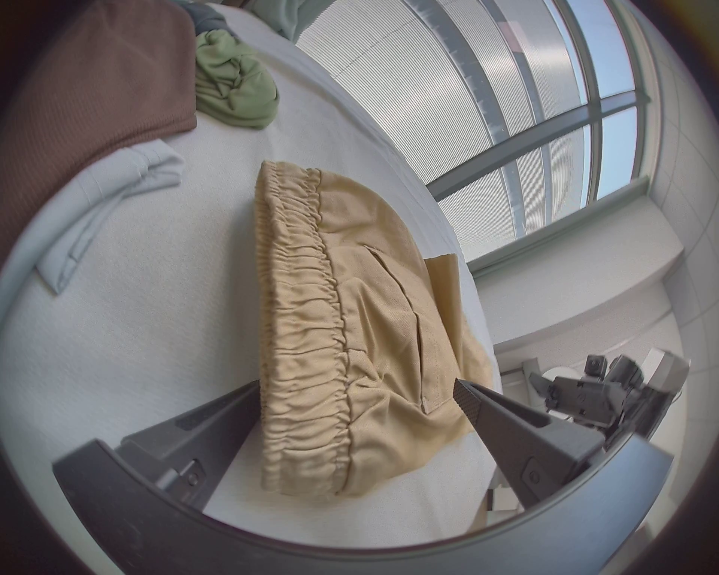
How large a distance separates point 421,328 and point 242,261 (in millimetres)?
105

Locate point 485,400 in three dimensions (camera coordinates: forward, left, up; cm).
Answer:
(6.2, -5.0, -4.5)

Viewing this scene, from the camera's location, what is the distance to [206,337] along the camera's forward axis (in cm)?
6.6

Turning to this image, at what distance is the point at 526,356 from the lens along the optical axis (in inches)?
69.28

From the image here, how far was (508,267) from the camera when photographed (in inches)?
66.06

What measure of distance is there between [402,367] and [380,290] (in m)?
0.042

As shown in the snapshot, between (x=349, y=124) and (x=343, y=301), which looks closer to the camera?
(x=343, y=301)

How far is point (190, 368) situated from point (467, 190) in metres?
1.669

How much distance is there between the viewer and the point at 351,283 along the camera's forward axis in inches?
3.52

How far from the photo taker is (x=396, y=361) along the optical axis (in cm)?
9.2

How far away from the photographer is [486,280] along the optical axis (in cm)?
181.4

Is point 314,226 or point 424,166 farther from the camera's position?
point 424,166

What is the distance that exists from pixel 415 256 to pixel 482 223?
5.714 ft

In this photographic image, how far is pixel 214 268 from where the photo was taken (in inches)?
3.09

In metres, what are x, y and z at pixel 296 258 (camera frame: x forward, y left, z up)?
(0.078, 0.026, 0.012)

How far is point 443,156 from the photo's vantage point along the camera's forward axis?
1115 mm

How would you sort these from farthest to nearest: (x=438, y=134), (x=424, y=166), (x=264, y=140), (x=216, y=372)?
(x=424, y=166) > (x=438, y=134) > (x=264, y=140) > (x=216, y=372)

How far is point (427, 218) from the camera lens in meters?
0.556

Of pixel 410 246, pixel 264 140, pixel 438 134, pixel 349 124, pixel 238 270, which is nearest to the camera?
pixel 238 270

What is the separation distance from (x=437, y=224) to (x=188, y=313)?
797 mm

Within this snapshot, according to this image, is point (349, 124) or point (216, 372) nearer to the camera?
point (216, 372)

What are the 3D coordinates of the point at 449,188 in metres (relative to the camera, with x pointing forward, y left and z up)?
(1.215, -0.640, 0.712)

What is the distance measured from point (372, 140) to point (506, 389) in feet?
9.009
